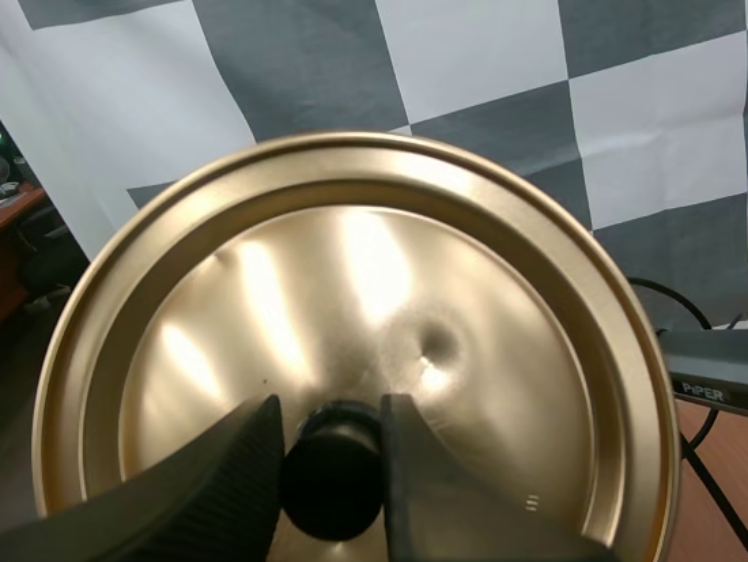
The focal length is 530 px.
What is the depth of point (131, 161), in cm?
53.5
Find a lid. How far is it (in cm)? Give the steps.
Pixel: (320, 268)
Edges: (69, 304), (666, 384)
Size in the image = √((666 - 69)² + (384 - 304)²) = 602 px
True size ≈ 16.8 cm
Distance = focal length · true size / size in the image = 530 · 16.8 / 602 = 14.8 cm
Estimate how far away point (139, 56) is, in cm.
49.2
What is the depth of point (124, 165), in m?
0.54
